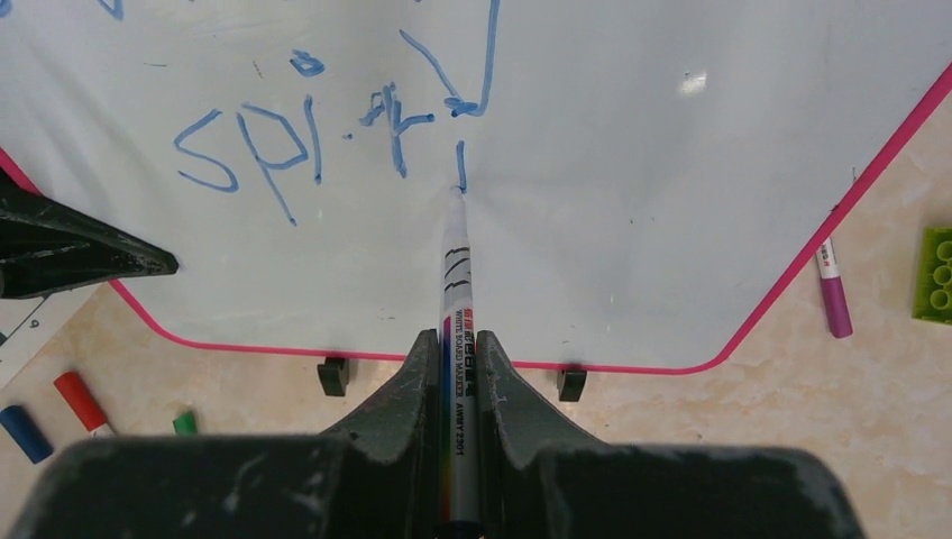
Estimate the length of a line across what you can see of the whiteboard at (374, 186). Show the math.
Real size ≈ 34.4 cm
Opposite edges: (37, 186), (867, 186)
Size in pixels = 867 - 37 = 830 px
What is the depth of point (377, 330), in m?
0.285
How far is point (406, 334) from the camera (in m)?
0.286
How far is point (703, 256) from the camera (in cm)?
22.1
